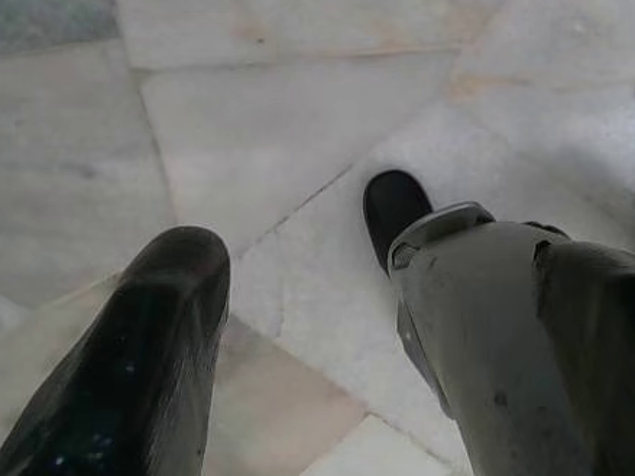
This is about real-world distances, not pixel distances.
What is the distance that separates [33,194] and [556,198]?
1.892 ft

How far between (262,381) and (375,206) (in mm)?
238

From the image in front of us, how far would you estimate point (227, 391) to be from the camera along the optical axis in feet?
2.221

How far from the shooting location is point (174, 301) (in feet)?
0.234

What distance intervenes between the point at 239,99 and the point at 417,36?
0.663 feet

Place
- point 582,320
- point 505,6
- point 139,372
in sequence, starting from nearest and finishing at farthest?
point 139,372
point 582,320
point 505,6

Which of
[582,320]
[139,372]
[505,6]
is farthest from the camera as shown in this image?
[505,6]

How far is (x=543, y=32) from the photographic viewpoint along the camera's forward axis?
0.599 m

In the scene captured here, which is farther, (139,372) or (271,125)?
(271,125)

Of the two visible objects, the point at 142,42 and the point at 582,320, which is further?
the point at 142,42

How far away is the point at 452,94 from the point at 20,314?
0.543 m

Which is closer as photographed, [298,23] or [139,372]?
[139,372]

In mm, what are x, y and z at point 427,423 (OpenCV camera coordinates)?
(124, 208, 669)

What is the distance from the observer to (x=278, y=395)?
67.4 cm

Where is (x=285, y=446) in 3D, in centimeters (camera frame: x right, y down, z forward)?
(-3.6, 23.7, 68.3)

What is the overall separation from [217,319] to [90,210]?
2.009 feet

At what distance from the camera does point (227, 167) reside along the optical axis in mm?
640

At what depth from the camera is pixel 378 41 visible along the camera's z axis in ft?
2.001

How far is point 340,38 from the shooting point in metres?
0.612

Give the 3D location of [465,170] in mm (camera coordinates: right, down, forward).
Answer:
(160, -73, 625)

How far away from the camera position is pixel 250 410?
2.226 ft

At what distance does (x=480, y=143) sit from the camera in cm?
61.9

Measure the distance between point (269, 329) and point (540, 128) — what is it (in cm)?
36.8
